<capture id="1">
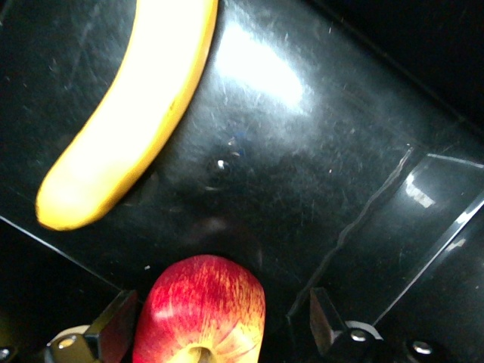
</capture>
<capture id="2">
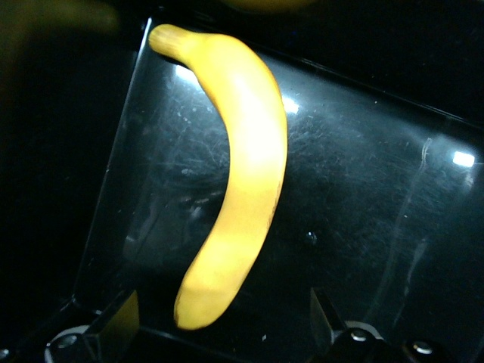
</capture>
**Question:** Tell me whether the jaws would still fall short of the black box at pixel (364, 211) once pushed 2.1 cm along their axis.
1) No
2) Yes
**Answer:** 2

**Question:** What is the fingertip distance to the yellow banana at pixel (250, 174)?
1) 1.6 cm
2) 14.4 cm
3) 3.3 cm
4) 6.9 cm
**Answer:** 4

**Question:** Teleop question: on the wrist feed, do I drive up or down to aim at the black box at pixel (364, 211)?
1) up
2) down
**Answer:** 1

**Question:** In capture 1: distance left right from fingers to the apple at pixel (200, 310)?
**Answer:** left by 1.1 cm

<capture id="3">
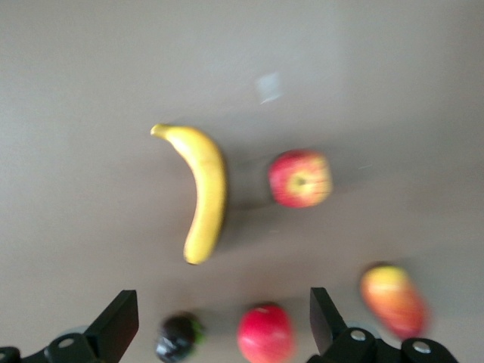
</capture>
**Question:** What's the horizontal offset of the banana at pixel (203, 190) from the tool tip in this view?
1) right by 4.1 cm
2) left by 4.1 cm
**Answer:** 2

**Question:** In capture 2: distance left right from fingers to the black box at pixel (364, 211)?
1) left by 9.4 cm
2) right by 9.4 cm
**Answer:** 2

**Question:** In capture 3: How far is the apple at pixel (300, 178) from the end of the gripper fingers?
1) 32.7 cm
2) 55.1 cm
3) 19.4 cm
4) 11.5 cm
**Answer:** 3

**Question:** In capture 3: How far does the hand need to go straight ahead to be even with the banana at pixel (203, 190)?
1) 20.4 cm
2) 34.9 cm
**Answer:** 1

